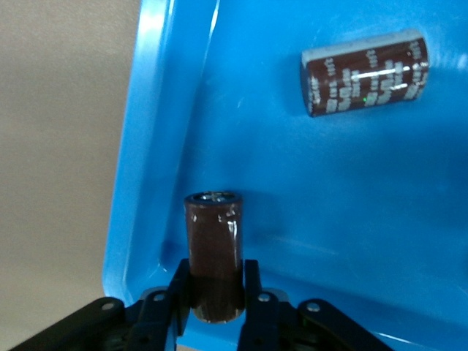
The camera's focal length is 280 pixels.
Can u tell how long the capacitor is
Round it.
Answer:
I'd say 6 cm.
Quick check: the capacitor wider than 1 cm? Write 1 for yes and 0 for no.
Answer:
1
